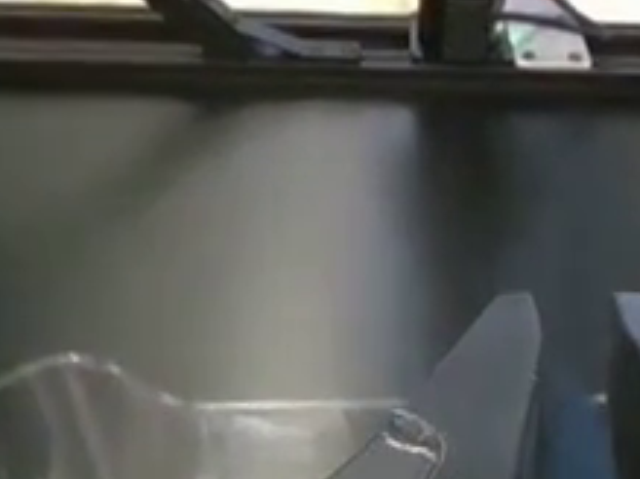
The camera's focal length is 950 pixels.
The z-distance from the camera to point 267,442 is 31.8 centimeters.
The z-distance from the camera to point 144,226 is 50.9 centimeters.
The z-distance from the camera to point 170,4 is 58.0 centimeters.
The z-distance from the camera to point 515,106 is 59.0 centimeters.
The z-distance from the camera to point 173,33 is 62.5 centimeters.
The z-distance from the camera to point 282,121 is 58.0 centimeters.
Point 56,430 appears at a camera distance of 30.5 centimeters.
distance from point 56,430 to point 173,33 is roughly 37.2 centimeters
